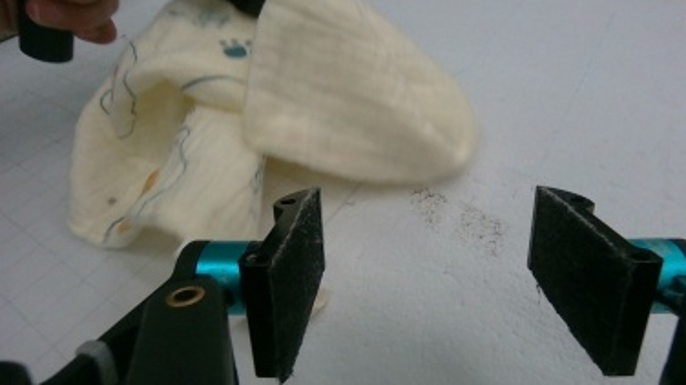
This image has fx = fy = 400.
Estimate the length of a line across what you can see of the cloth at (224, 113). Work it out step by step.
True span ~ 19.7 cm
Opposite edges: (79, 121), (465, 100)
Span in pixels = sqrt((465 - 79)**2 + (121 - 100)**2) = 387 px
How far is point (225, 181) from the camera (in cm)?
17.0
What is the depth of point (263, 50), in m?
0.17
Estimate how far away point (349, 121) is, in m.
0.19
